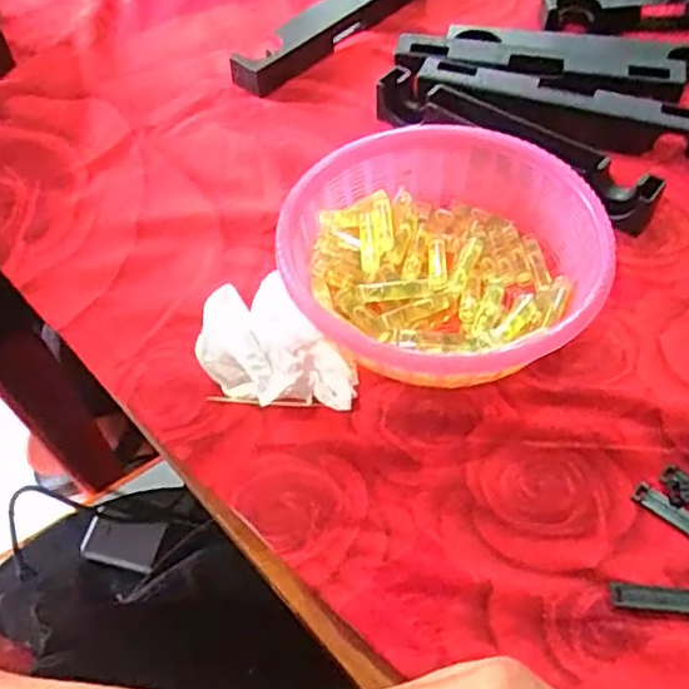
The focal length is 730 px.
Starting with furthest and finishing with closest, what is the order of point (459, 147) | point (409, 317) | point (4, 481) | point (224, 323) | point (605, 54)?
point (4, 481) > point (605, 54) > point (459, 147) > point (409, 317) > point (224, 323)

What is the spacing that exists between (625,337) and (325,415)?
169 millimetres

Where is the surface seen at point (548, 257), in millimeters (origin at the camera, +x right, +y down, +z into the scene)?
(117, -50, 418)

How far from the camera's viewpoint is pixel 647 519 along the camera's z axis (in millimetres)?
333

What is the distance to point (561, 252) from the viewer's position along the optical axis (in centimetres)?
40.8

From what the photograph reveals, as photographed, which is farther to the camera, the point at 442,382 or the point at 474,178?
the point at 474,178

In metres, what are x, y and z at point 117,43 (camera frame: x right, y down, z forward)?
(-0.177, -0.235, 0.566)

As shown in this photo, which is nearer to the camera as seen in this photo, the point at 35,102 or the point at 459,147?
the point at 459,147

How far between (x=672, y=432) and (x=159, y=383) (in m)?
0.26

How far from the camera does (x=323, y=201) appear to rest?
41.2 centimetres

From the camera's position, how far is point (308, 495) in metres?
0.34

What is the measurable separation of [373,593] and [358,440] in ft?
0.24

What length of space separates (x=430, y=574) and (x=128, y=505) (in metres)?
0.49

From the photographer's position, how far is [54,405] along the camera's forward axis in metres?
0.78

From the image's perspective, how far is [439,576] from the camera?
31.8 cm

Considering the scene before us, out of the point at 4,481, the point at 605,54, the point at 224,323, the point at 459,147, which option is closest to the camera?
the point at 224,323

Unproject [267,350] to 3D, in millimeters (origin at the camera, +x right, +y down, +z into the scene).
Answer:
(-36, 3, 339)

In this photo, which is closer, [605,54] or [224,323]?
[224,323]

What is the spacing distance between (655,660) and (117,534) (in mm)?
509

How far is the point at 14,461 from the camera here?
0.82 m

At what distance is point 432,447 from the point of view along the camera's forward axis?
35.5cm

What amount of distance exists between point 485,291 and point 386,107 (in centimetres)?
18.4

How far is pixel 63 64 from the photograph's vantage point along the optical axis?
543mm
